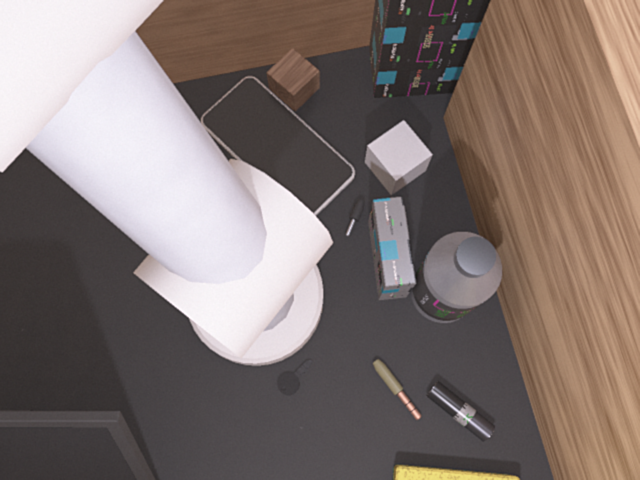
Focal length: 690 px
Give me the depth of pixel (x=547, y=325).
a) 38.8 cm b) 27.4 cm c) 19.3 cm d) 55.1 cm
d
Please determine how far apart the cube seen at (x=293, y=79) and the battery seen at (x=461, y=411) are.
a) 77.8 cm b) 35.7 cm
b
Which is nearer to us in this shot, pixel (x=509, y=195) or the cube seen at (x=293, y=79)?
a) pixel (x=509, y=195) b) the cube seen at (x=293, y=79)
a
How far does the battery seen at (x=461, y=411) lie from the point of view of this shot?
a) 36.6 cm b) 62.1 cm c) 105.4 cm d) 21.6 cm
b
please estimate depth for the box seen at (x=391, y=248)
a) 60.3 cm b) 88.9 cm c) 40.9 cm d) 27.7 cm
a
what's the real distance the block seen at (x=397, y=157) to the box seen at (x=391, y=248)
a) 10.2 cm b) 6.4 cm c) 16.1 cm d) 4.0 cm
a
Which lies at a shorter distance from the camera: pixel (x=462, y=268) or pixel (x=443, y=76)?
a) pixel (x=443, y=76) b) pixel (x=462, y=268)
b
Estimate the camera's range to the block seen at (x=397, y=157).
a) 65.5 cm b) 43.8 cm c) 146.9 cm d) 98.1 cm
a
